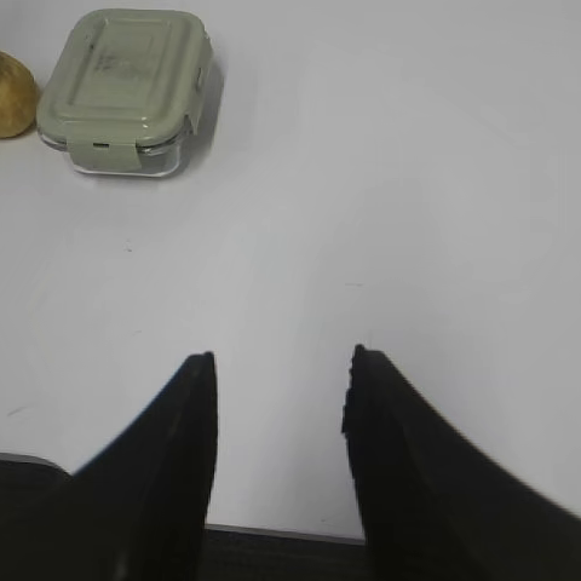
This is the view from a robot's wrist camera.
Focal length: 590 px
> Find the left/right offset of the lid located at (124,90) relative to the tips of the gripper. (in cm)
Around 10 cm to the left.
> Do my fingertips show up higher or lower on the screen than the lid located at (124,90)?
The fingertips are lower in the photo.
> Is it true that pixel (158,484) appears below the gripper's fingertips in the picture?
Yes.
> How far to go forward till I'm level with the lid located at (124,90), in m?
About 0.32 m, forward only.
